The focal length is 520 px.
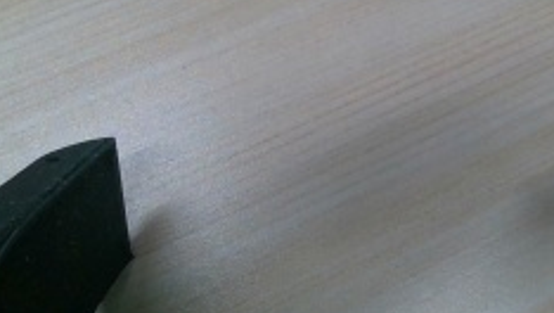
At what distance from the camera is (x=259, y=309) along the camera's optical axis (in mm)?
99

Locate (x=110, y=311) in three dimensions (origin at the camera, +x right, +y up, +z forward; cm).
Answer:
(-3.1, -2.9, 10.1)

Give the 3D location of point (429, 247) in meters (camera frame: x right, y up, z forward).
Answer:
(0.030, -0.018, 0.100)

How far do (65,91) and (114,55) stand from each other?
0.01m

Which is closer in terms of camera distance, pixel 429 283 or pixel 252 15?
pixel 429 283

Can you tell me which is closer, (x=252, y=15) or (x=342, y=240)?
(x=342, y=240)

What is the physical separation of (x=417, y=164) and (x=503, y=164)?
0.02 metres

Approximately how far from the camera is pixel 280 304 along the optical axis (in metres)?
0.10

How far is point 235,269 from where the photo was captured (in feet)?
0.33

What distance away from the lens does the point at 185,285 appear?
10.1cm

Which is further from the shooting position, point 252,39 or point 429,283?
point 252,39

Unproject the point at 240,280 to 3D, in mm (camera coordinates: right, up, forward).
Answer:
(-7, -24, 101)

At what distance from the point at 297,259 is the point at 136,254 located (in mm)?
32

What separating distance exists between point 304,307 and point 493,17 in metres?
0.08

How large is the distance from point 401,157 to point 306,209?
0.076 ft

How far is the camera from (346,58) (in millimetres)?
118

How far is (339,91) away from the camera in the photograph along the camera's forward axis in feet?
0.38

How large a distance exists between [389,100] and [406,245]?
0.03 meters

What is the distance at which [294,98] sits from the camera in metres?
0.12

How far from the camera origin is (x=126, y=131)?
0.12 m

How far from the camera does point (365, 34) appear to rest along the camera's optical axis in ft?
0.40
